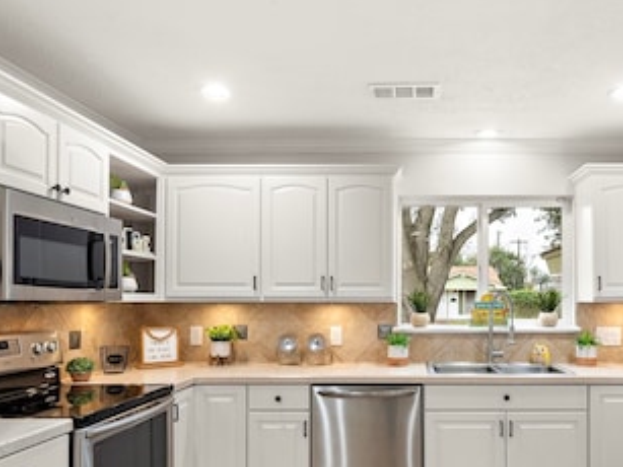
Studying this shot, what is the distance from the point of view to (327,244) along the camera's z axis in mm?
3854

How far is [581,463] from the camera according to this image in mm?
3078

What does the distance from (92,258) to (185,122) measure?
133cm

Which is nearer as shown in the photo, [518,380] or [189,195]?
[518,380]

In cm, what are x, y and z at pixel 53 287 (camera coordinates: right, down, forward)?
(-100, 23, 263)

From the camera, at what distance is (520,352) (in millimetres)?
3852

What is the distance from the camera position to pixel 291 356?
400cm

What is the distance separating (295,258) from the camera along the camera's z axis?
388 cm

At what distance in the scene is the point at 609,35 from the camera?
96.7 inches

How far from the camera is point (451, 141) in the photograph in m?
4.10

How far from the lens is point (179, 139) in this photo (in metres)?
4.37

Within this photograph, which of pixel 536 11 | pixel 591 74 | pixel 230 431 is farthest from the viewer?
pixel 230 431

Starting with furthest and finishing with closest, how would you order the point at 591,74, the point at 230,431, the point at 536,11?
the point at 230,431 > the point at 591,74 > the point at 536,11

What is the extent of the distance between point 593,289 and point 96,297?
2750mm

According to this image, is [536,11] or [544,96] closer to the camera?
[536,11]

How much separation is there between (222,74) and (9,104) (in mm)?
949

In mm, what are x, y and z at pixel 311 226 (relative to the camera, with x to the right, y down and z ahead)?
(19, -33, 3884)

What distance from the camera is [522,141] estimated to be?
13.2 ft

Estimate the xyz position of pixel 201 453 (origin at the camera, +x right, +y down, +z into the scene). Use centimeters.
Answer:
(-59, 122, 344)

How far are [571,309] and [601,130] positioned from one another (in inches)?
46.2

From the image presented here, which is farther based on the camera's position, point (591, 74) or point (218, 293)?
point (218, 293)

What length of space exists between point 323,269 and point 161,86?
4.38 ft

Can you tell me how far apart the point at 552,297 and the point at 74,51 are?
118 inches
